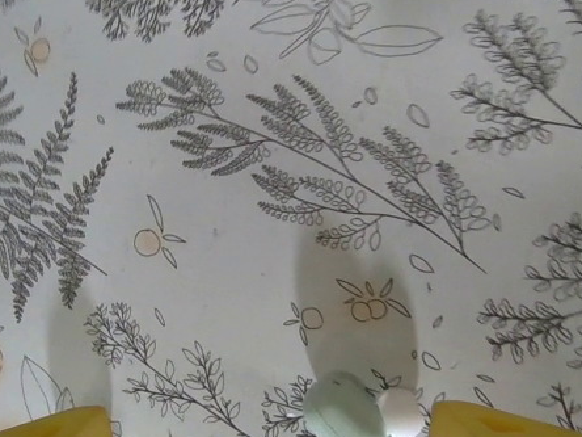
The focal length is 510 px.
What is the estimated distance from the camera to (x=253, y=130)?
0.14 metres

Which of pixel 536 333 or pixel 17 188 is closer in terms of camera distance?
pixel 536 333

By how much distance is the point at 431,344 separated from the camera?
0.12 metres

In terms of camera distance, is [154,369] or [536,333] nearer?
[536,333]

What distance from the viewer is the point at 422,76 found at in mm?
132

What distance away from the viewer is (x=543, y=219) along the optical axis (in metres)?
0.12

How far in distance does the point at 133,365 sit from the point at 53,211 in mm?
54

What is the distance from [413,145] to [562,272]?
1.80 inches

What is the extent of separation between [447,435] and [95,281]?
106mm

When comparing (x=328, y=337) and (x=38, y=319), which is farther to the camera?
(x=38, y=319)

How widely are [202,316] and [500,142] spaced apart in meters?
0.09

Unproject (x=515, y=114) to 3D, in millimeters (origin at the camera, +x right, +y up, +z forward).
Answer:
(54, 25, 126)

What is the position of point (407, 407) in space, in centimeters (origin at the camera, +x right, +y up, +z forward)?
(2.8, -4.6, 12.4)

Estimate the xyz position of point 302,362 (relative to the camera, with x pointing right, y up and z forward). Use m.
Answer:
(0.003, -0.037, 0.132)

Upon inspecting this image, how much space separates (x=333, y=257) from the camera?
0.13 meters

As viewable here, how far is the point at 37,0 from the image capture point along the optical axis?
16.3 centimetres

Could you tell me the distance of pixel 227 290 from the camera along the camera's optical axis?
0.14 m

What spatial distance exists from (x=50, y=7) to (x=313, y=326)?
0.13 metres

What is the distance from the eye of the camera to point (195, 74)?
0.15 m

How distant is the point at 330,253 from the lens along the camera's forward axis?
0.13 meters

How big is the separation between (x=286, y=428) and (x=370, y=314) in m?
0.04
